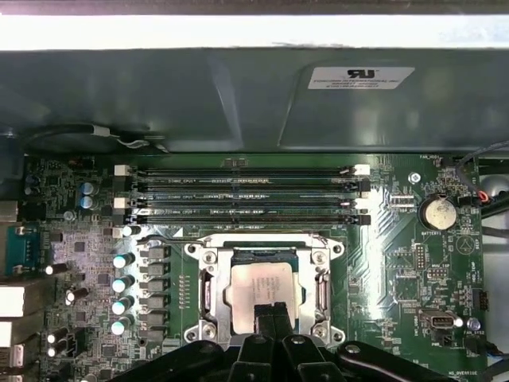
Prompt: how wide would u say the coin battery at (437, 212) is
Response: 2.3 cm

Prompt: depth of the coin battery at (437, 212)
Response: 20.0 cm

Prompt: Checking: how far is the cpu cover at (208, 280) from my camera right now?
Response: 20.0 cm

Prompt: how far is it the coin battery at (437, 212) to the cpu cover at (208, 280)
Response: 15.2 cm

